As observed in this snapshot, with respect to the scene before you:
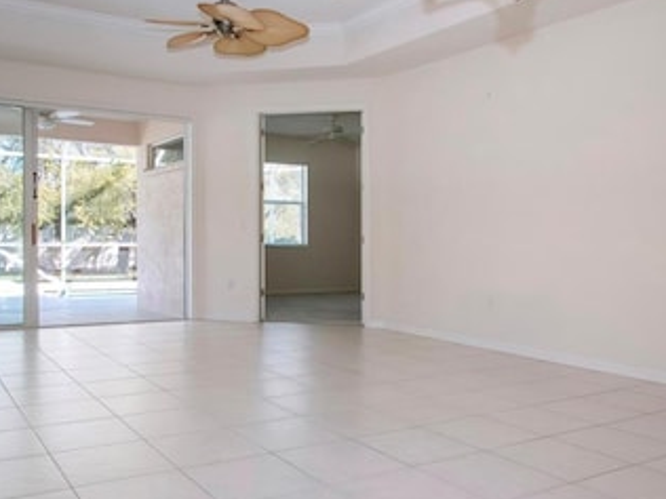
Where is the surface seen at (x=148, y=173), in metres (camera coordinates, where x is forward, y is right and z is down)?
(8.17, -2.37, -0.97)

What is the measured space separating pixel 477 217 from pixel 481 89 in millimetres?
1156

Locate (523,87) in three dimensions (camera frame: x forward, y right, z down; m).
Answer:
(5.70, 1.57, -1.35)

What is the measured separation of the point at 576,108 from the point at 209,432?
3.81 metres

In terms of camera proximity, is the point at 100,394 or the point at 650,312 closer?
the point at 100,394

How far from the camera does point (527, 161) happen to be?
223 inches

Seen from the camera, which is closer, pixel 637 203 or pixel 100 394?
pixel 100 394

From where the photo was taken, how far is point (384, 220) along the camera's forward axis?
7.15m

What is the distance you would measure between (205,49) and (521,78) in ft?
10.0

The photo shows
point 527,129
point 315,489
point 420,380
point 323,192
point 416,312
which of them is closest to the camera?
point 315,489

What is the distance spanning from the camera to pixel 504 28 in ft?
18.3

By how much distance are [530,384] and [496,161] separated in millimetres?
2193

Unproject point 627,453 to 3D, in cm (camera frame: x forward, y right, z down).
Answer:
(313, 132, 93)

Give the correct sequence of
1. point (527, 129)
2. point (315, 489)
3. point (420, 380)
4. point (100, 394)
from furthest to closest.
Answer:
point (527, 129) → point (420, 380) → point (100, 394) → point (315, 489)

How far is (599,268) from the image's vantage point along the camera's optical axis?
202 inches

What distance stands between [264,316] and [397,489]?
5190mm

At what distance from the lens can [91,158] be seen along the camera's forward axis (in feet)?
30.3

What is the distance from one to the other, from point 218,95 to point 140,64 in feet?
3.67

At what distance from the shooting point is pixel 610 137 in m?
5.06

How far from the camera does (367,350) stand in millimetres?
5718

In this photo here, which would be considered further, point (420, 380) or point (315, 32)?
point (315, 32)

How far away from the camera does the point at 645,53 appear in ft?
15.9

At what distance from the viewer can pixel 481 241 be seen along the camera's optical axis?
6.10 metres
